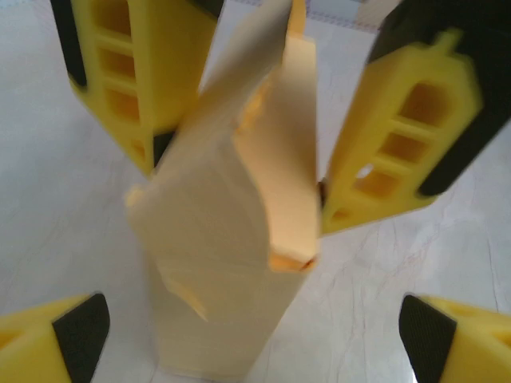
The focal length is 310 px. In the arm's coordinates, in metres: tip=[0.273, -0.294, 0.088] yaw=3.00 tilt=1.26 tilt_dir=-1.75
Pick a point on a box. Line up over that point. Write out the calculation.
Box: pixel (232, 240)
Where the gripper would land: (253, 311)
Error right in the image: about -0.007 m
Error up in the image: about -0.004 m
Image right, in the arm's axes = (cos(yaw), sin(yaw)) = (cos(3.00), sin(3.00)) = (-0.990, 0.141)
Image up, in the arm's axes = (-sin(yaw), cos(yaw)) = (-0.141, -0.990)
Move = error right * image right + error up * image up = -0.007 * (-0.990, 0.141) + (-0.004) * (-0.141, -0.990) = (0.007, 0.003) m
New position = tip + move = (0.273, -0.294) + (0.007, 0.003) = (0.280, -0.291) m
Length of the move = sqrt(0.007^2 + 0.003^2) = 0.008 m
Already lined up (within 0.02 m)? 0.008 < 0.02, so yes
